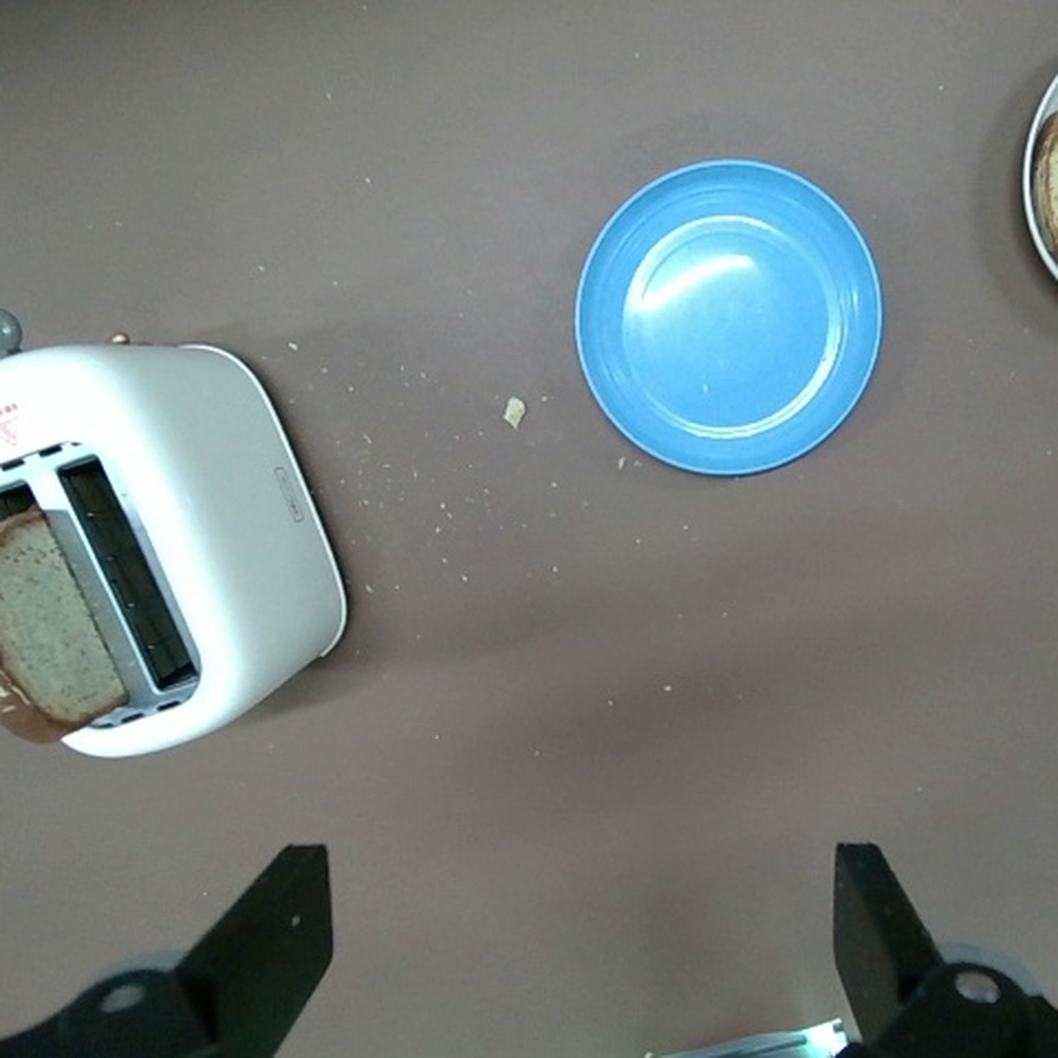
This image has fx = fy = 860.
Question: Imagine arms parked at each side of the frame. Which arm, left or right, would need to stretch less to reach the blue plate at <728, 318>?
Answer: right

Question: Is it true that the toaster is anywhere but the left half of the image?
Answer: no

